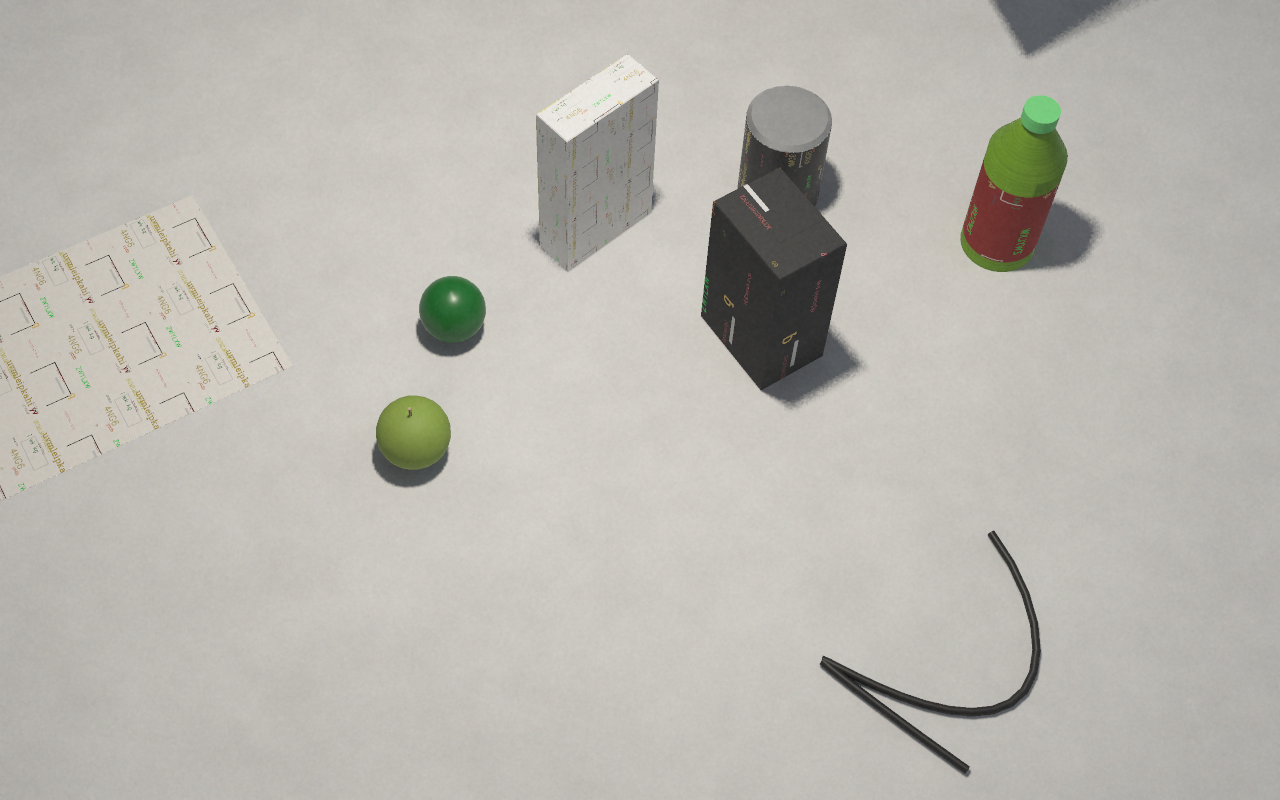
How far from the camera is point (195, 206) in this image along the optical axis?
1.587 m

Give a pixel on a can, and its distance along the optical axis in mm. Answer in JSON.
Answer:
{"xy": [786, 138], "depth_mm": 1507}

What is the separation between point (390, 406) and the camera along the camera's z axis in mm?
1429

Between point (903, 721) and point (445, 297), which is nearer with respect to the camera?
point (903, 721)

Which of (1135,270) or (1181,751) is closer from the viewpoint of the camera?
(1181,751)

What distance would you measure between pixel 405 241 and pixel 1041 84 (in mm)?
626

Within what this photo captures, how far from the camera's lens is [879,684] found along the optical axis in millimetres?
1363

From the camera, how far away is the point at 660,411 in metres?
1.491

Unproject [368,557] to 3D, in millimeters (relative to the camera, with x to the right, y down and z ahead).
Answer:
(-217, 126, 1413)

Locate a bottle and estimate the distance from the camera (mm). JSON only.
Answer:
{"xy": [1015, 188], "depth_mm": 1477}

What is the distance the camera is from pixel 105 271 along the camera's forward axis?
154.8 centimetres

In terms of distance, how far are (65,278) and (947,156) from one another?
2.633ft

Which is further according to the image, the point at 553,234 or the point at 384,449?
the point at 553,234

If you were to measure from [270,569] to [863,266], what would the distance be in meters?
0.580

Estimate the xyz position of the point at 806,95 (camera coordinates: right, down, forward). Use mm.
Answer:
(144, -264, 1532)

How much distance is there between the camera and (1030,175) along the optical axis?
1.465m

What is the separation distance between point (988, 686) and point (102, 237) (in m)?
0.854

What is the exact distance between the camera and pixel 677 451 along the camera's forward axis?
1472 mm

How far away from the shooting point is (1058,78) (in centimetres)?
169.7
